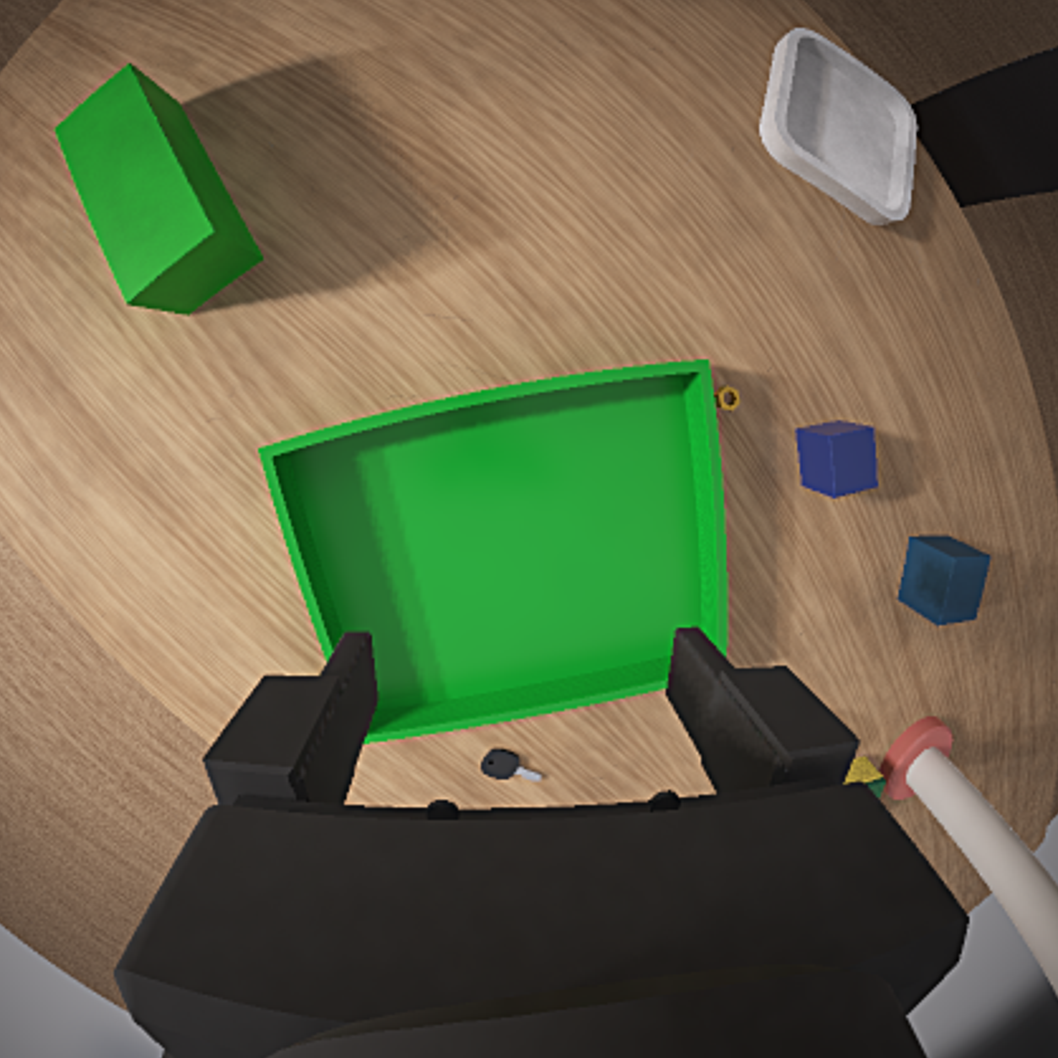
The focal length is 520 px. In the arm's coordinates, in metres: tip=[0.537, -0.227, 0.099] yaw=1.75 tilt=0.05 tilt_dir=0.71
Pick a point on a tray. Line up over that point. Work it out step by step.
Tray: pixel (512, 542)
Going straight down, the gripper lands at: (498, 523)
Error right in the image ≈ 0.008 m
Error up in the image ≈ -0.012 m
Image right, in the arm's axes = (cos(yaw), sin(yaw)) = (cos(1.75), sin(1.75)) = (-0.178, 0.984)
Image up, in the arm's axes = (-sin(yaw), cos(yaw)) = (-0.984, -0.178)
Move = error right × image right + error up × image up = 0.008 × (-0.178, 0.984) + (-0.012) × (-0.984, -0.178) = (0.010, 0.010) m
Goal = tip + move = (0.537, -0.227) + (0.010, 0.010) = (0.547, -0.217) m
Distance to move = √(0.010² + 0.010²) = 0.014 m
Already lined up (within 0.02 m)? 0.014 < 0.02, so yes
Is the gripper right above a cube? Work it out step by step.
Cube: pixel (836, 456)
Going straight down, the gripper lands at: (498, 523)
Error right in the image ≈ 0.188 m
Error up in the image ≈ 0.050 m
Image right, in the arm's axes = (cos(yaw), sin(yaw)) = (cos(1.75), sin(1.75)) = (-0.178, 0.984)
Image up, in the arm's axes = (-sin(yaw), cos(yaw)) = (-0.984, -0.178)
Move = error right × image right + error up × image up = 0.188 × (-0.178, 0.984) + 0.050 × (-0.984, -0.178) = (-0.083, 0.176) m
Goal = tip + move = (0.537, -0.227) + (-0.083, 0.176) = (0.454, -0.051) m
Distance to move = √((-0.083)² + 0.176²) = 0.195 m
Lined up (within 0.02 m)? 0.195 ≥ 0.02, so no
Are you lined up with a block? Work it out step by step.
Block: pixel (153, 196)
Going straight down, the gripper lands at: (498, 523)
Error right in the image ≈ -0.158 m
Error up in the image ≈ 0.187 m
Image right, in the arm's axes = (cos(yaw), sin(yaw)) = (cos(1.75), sin(1.75)) = (-0.178, 0.984)
Image up, in the arm's axes = (-sin(yaw), cos(yaw)) = (-0.984, -0.178)
Move = error right × image right + error up × image up = -0.158 × (-0.178, 0.984) + 0.187 × (-0.984, -0.178) = (-0.156, -0.189) m
Goal = tip + move = (0.537, -0.227) + (-0.156, -0.189) = (0.381, -0.416) m
Distance to move = √((-0.156)² + (-0.189)²) = 0.245 m
Lined up (within 0.02 m)? 0.245 ≥ 0.02, so no
